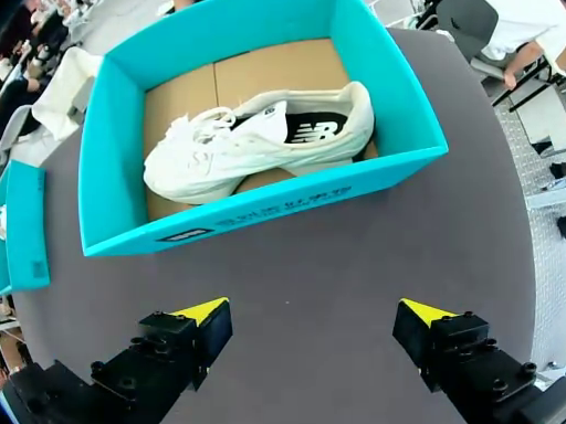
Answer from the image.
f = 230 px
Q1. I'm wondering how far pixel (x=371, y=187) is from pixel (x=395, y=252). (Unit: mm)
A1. about 104 mm

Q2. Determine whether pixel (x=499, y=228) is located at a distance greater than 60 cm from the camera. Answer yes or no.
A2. no

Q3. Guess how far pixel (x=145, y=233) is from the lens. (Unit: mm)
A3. about 173 mm

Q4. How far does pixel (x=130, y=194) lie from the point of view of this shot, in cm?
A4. about 28.1 cm

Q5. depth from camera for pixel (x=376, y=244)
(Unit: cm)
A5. about 29.1 cm

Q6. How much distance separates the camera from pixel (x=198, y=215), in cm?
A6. about 17.0 cm

